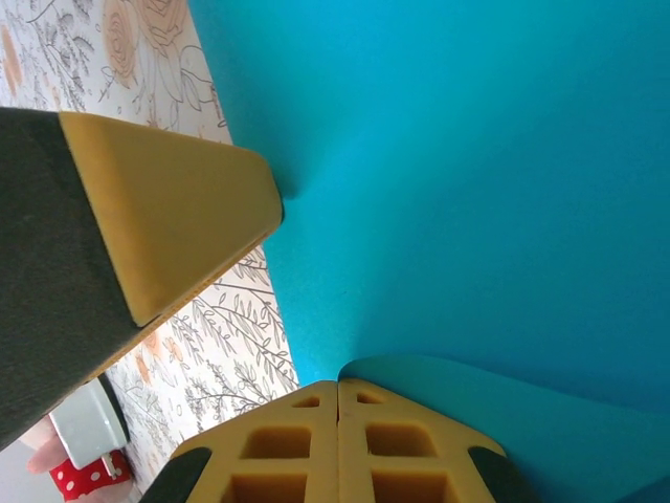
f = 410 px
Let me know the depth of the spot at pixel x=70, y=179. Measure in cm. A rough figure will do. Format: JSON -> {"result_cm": 6}
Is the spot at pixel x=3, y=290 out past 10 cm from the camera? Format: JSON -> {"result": false}
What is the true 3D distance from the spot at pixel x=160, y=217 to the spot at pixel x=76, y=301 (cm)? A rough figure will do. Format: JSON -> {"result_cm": 2}
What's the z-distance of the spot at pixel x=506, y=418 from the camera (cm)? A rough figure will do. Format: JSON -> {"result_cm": 7}
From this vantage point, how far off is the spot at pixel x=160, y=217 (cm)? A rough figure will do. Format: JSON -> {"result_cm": 7}
